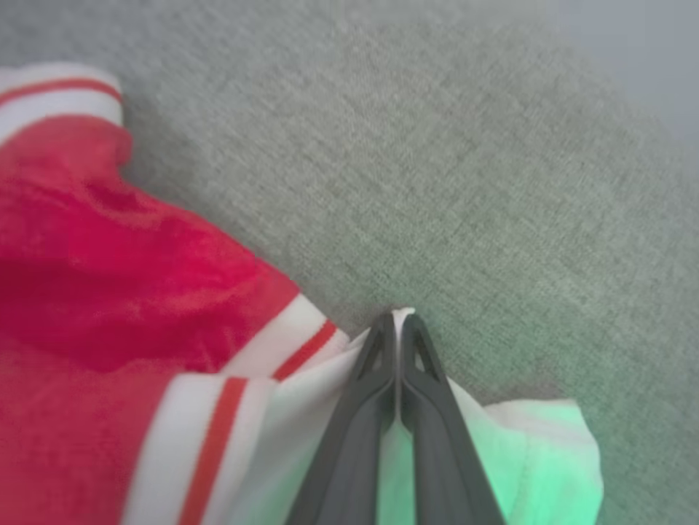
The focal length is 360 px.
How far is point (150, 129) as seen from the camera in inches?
4.07

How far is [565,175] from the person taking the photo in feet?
0.363

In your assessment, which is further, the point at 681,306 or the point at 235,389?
the point at 681,306

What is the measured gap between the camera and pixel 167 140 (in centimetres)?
10.3

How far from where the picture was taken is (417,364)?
8.3 centimetres

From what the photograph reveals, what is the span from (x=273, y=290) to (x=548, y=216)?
86 millimetres

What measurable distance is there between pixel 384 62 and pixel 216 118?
0.174ft

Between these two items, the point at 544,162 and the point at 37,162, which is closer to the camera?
the point at 37,162

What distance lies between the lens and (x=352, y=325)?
100 millimetres

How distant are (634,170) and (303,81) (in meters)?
0.114

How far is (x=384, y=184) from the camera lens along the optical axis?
106mm

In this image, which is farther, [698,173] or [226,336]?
[698,173]

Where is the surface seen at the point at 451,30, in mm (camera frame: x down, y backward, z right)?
(-77, -115, 33)

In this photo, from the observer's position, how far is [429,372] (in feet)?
0.255

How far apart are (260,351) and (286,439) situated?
2.1 cm

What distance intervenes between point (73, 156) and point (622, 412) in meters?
0.164

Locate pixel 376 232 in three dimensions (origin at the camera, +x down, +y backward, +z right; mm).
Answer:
(-8, -104, 8)

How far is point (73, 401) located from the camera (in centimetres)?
8.0

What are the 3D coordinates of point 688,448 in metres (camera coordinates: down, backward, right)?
(0.061, -0.102, 0.110)

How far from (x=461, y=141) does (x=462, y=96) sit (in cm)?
1.5

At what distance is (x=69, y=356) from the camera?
0.276ft
